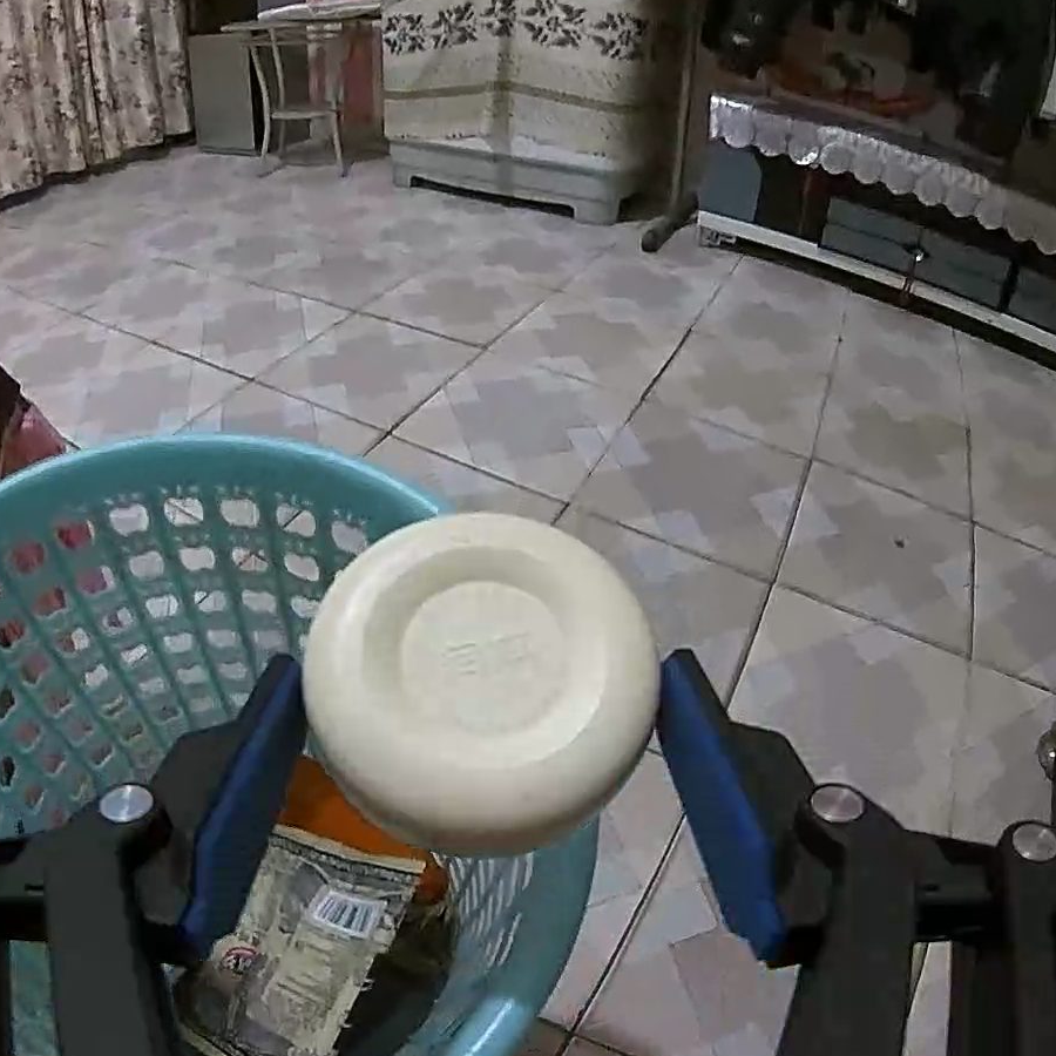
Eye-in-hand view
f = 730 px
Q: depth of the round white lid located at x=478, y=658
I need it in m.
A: About 0.111 metres
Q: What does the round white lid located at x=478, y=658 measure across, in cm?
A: About 5.6 centimetres
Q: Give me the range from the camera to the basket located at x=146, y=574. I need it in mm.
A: About 277 millimetres
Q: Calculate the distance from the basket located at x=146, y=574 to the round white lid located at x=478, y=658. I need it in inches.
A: About 8.5 inches
